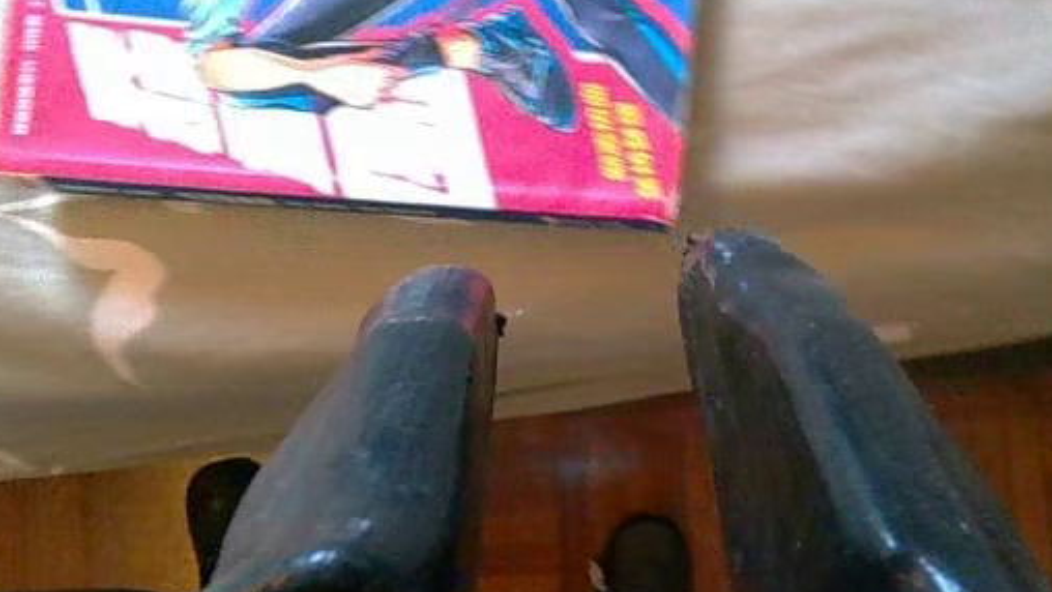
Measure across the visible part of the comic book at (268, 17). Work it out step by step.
Real size ~ 20.6 cm
Edge pixels: (11, 4), (693, 41)
Size in the image = sqrt((693 - 11)**2 + (41 - 4)**2) = 683 px
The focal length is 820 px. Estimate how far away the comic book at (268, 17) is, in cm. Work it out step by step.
Distance = focal length * real size / size in the image = 820 * 20.6 / 683 = 24.7 cm
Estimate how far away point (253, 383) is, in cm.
28.6
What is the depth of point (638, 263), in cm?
25.8
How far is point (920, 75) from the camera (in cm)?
22.8
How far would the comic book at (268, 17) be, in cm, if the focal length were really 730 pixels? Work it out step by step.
Distance = focal length * real size / size in the image = 730 * 20.6 / 683 = 22.0 cm
